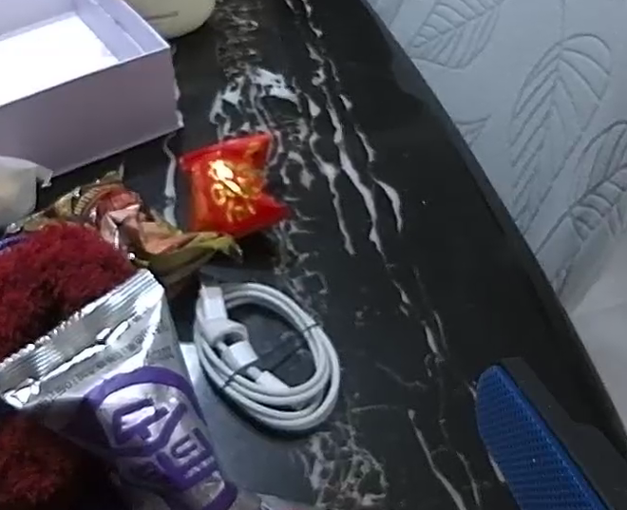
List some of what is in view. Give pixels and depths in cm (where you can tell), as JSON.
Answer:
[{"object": "coiled white cable", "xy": [269, 355]}, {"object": "silver-purple packet", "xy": [153, 433], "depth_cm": 16.4}]

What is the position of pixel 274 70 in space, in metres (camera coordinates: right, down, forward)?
(-0.027, -0.132, 0.407)

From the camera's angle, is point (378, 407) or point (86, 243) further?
point (378, 407)

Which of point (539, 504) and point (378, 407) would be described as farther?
point (378, 407)

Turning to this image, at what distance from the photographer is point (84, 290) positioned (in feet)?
0.610

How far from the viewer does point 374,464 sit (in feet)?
0.728

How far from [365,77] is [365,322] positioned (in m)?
0.211

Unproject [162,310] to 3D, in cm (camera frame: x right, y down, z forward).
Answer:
(-5.0, 1.9, 19.3)

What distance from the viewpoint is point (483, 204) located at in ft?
1.067

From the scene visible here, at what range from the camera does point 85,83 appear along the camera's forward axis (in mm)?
294

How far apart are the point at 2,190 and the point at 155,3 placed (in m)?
0.219

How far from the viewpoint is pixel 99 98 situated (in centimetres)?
30.6

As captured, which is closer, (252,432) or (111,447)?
(111,447)

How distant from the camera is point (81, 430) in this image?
168mm

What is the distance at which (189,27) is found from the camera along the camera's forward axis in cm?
42.4

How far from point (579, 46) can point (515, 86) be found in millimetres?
69

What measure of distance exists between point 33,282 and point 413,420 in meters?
0.158

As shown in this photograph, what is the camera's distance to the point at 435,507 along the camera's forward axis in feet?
0.690
